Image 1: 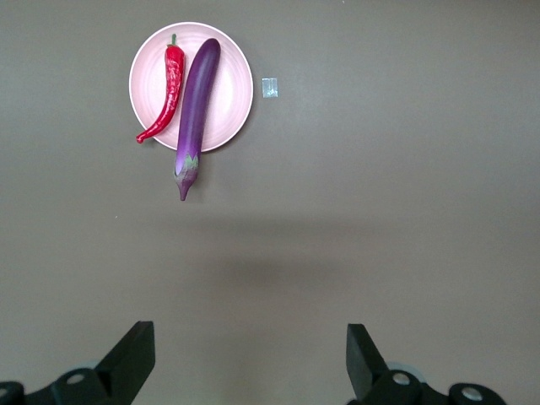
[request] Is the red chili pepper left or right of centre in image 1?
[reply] left
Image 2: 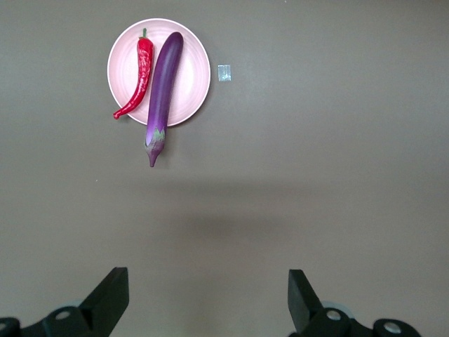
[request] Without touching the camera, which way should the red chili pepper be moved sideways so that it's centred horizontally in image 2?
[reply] right
